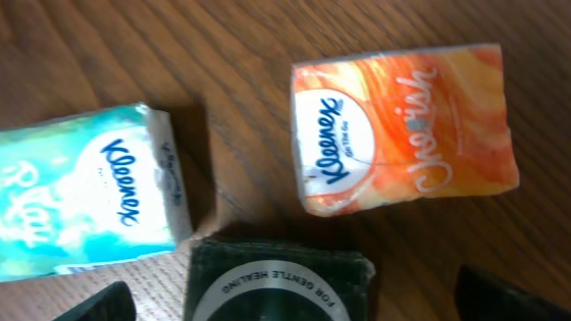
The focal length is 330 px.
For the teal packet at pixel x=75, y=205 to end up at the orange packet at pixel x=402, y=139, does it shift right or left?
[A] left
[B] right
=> B
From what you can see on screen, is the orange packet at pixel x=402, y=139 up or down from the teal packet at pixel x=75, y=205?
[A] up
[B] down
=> A
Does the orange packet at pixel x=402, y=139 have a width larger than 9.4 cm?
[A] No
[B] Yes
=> A
